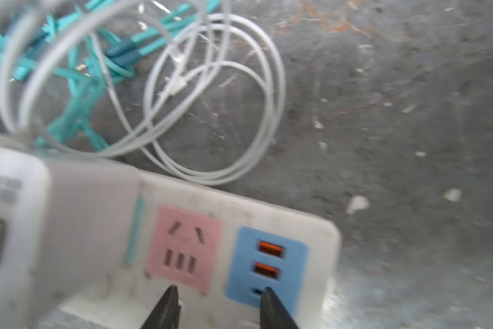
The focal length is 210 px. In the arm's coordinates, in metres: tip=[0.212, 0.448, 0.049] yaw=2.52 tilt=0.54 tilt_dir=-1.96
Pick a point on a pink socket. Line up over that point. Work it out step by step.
Pink socket: at (184, 246)
Going straight down, the gripper lands at: (220, 288)
Offset right in the picture ≈ -0.018 m
Offset up in the picture ≈ 0.019 m
Picture right, in the arm's axes = (cos(yaw), sin(yaw)) = (cos(2.52), sin(2.52)) = (-0.813, 0.582)
Picture up, in the arm's axes = (-sin(yaw), cos(yaw)) = (-0.582, -0.813)
Move = offset right × picture right + offset up × picture up = -0.018 × (-0.813, 0.582) + 0.019 × (-0.582, -0.813) = (0.004, -0.026) m
Target = tip + move = (0.212, 0.448) + (0.004, -0.026) = (0.216, 0.422) m
Distance to move = √(0.004² + (-0.026)²) = 0.026 m
Already lined up (within 0.02 m)? 0.026 ≥ 0.02, so no
